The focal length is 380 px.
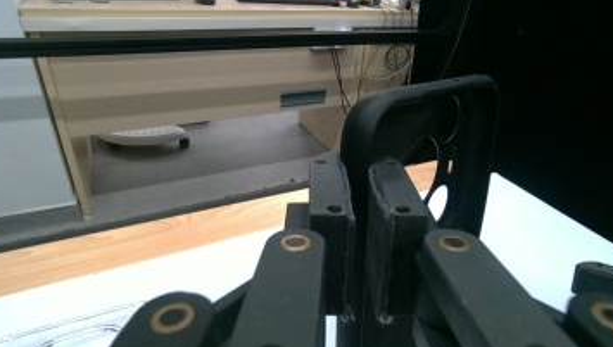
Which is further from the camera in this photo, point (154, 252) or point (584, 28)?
point (584, 28)

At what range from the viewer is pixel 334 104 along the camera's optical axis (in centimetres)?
171.3

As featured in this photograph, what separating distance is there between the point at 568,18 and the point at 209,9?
1200mm

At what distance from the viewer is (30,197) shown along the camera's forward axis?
4.329 feet

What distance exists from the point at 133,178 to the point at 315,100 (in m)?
0.884

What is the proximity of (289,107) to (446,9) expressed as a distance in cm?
72.7

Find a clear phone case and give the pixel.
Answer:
(59, 346)

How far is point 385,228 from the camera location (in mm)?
80

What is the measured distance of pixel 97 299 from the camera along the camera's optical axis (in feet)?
1.224

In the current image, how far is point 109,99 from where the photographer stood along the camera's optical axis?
1301 millimetres

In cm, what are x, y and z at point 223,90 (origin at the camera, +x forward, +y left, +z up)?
(146.5, 32.4, 32.5)

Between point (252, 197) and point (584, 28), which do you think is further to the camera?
point (252, 197)

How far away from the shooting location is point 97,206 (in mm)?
1515

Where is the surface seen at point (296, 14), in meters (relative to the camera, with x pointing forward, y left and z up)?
(1.391, 0.039, 0.598)

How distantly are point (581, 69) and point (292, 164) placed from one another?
4.014ft

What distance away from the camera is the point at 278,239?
74 millimetres

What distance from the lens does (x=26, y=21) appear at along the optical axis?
3.469 ft

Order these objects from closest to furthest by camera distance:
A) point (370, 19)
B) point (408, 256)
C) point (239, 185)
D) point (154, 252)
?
point (408, 256)
point (154, 252)
point (370, 19)
point (239, 185)
